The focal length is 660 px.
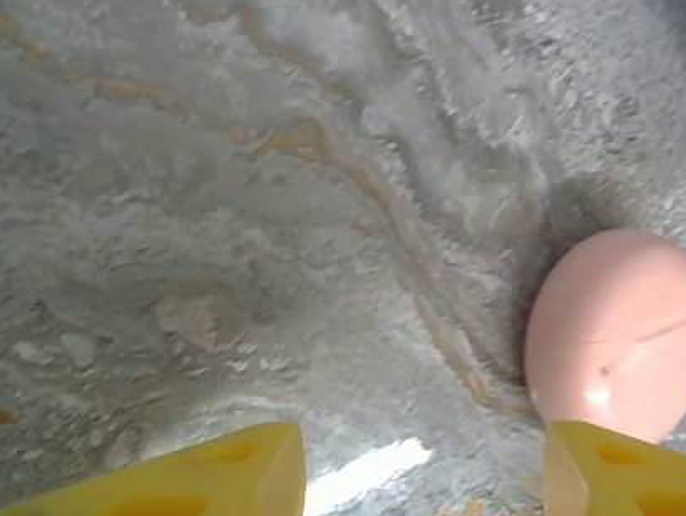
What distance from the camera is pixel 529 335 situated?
5.28 inches

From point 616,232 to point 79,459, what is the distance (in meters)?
0.106

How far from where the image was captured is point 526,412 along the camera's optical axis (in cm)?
14.5

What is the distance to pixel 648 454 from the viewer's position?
7.7cm

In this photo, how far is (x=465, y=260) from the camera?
131 mm

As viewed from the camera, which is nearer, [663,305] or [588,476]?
[588,476]

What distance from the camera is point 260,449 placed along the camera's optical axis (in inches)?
3.31

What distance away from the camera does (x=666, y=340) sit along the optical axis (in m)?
0.133

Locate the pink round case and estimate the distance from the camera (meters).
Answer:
(616, 330), 0.126 meters

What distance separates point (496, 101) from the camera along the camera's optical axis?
5.08 inches

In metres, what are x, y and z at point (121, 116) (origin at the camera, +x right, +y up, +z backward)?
(-0.031, 0.020, -0.096)

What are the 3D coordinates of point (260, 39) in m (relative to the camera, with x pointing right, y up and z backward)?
(-0.013, 0.035, -0.104)

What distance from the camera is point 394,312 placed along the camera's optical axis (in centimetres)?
12.4

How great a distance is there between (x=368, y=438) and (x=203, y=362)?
0.036 meters

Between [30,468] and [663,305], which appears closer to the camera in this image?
[30,468]

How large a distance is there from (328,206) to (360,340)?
0.025m

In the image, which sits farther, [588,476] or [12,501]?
[12,501]

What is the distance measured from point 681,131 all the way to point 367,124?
0.314 feet
